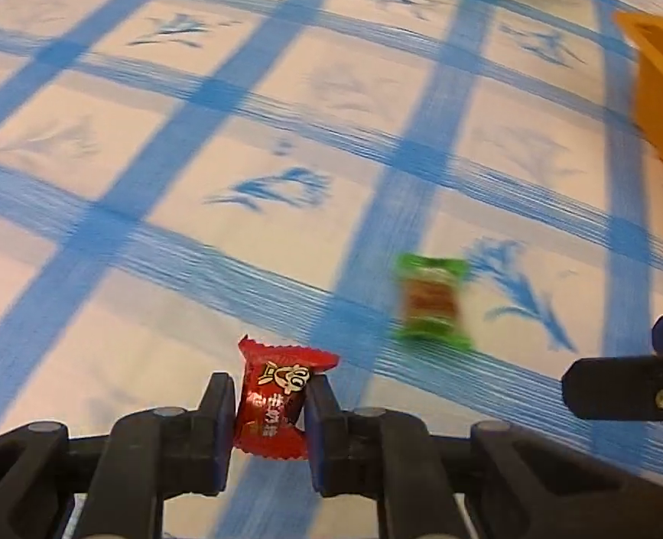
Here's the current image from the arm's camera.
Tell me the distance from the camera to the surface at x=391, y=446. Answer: Around 91 mm.
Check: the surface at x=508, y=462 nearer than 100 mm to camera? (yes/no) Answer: Yes.
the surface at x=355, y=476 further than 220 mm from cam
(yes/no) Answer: No.
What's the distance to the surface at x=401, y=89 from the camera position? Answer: 324 mm or so.
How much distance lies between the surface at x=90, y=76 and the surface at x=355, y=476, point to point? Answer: I get 293 mm.
